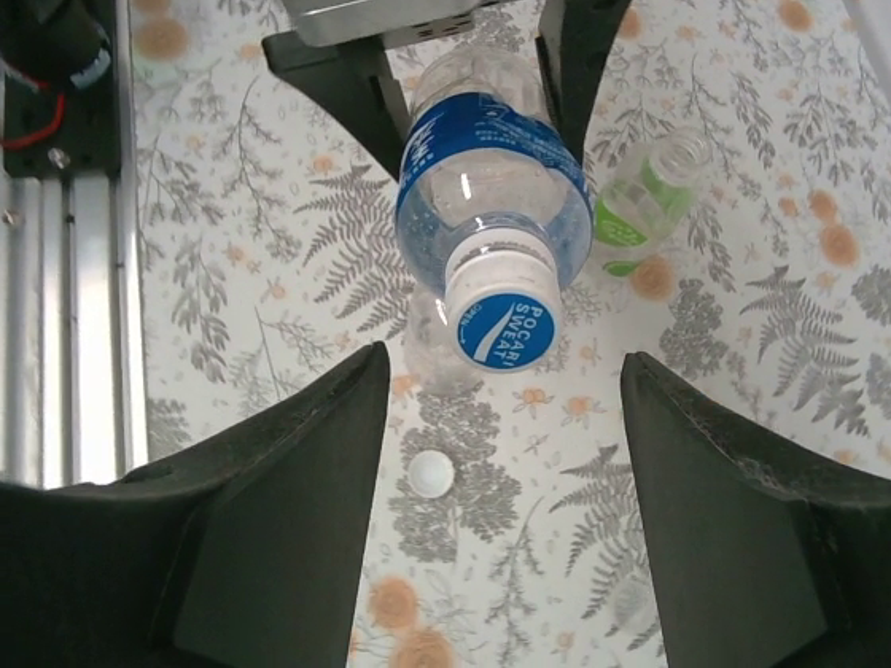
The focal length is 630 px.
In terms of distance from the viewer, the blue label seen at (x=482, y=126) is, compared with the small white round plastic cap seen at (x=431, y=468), closer.
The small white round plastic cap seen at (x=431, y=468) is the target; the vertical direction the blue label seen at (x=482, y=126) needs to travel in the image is down.
